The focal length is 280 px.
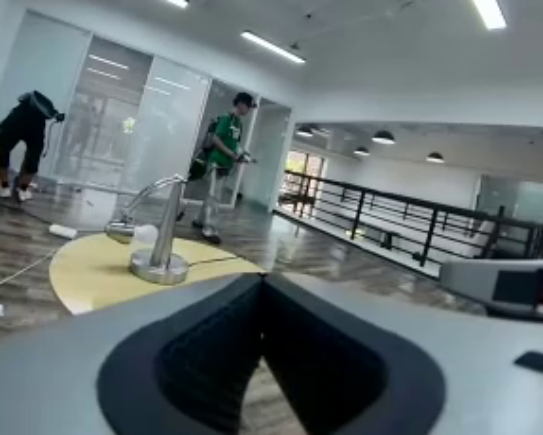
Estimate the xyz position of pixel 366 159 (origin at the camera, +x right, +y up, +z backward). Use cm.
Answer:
(232.6, 133.3, -674.2)

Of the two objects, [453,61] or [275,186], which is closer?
[453,61]

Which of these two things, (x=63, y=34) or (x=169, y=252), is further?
(x=63, y=34)

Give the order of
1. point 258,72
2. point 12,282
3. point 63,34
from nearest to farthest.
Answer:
1. point 12,282
2. point 63,34
3. point 258,72

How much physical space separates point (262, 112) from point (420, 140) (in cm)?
382.3

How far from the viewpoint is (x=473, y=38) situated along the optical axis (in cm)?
307.2

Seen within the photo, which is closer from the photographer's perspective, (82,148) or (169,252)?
(169,252)

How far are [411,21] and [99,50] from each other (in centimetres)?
524.3

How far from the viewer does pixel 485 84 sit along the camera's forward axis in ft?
10.216

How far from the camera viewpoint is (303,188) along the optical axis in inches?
256.23

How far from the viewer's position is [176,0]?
2990mm

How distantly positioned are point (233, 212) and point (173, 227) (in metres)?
4.845

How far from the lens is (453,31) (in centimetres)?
329.5

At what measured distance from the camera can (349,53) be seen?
4905 mm

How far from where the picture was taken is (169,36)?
4170 mm

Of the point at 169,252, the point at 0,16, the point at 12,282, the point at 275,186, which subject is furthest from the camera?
the point at 275,186

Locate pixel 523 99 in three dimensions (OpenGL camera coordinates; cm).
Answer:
(325.3, 125.7, -276.9)

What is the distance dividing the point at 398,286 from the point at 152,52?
515.9 cm

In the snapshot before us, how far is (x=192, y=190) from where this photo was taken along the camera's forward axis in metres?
5.314

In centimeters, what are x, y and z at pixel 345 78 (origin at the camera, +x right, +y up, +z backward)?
(149.7, 265.5, -504.1)

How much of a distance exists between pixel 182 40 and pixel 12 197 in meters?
3.771

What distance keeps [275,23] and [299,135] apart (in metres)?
2.572

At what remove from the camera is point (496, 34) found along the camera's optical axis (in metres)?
2.805
